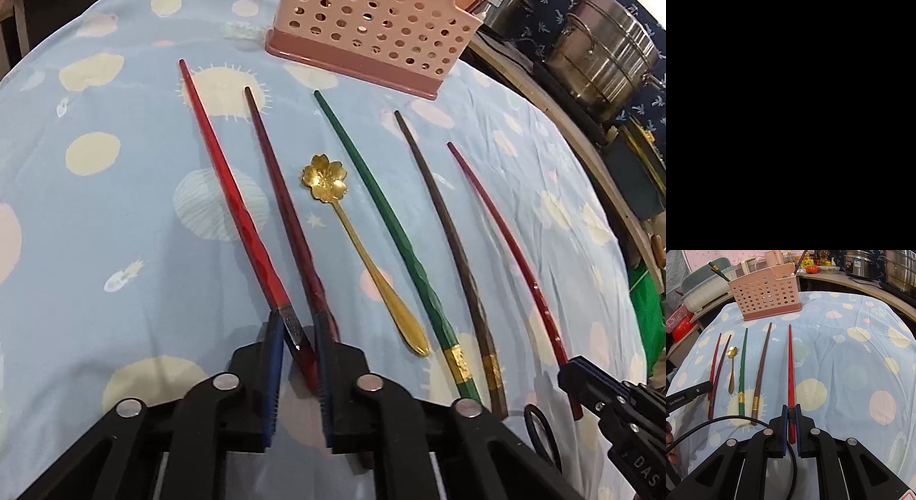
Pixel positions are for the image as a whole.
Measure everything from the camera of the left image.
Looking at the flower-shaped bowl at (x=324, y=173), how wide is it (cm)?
2.7 cm.
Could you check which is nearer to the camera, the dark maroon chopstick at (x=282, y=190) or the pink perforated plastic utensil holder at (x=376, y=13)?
The dark maroon chopstick.
